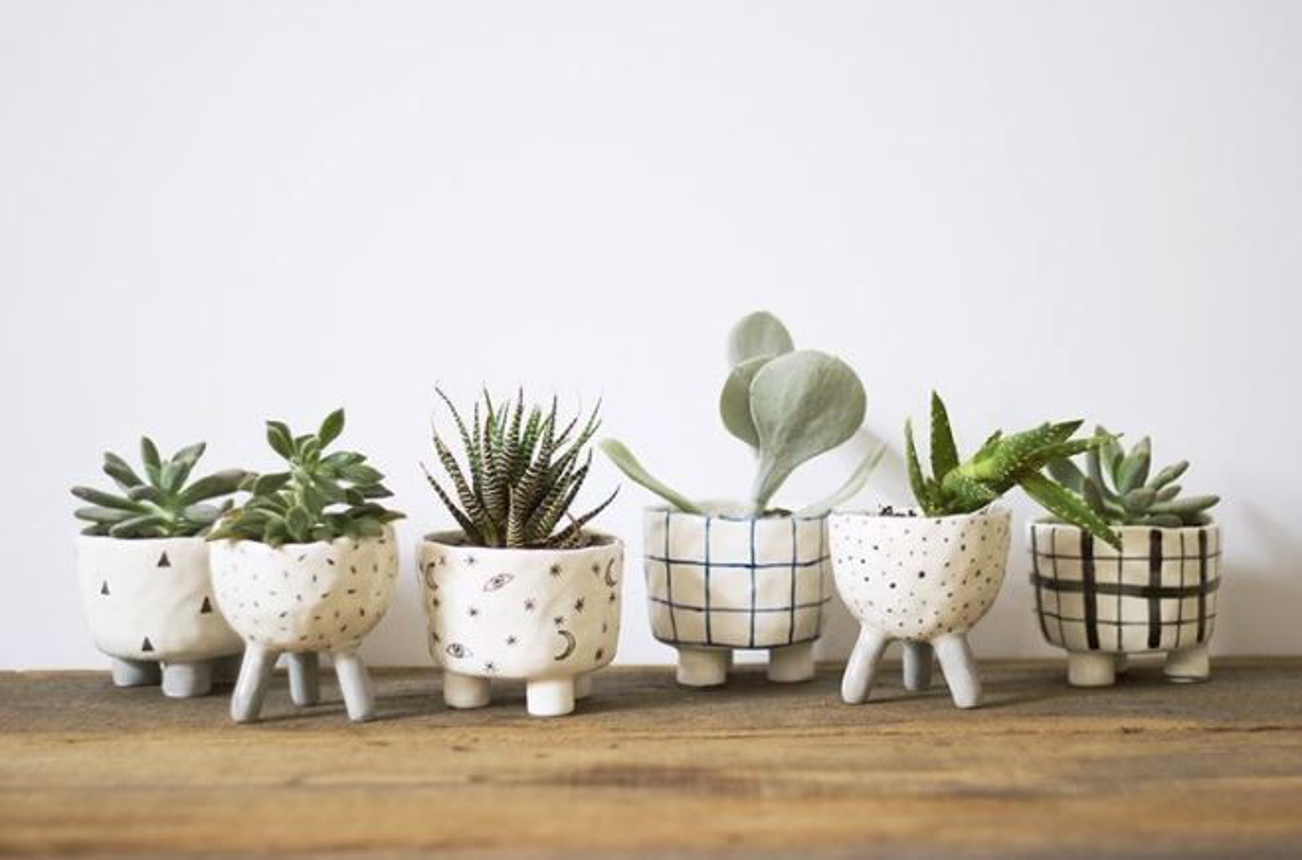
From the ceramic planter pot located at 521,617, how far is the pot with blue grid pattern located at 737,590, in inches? 3.9 inches
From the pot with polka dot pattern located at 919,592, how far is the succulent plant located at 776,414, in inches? 3.8 inches
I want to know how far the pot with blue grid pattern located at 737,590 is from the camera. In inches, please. 35.2 inches
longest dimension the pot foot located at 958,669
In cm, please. 3.1 centimetres
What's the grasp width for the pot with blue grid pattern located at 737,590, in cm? 7.4 centimetres
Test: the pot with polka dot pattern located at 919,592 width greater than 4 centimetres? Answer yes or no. Yes
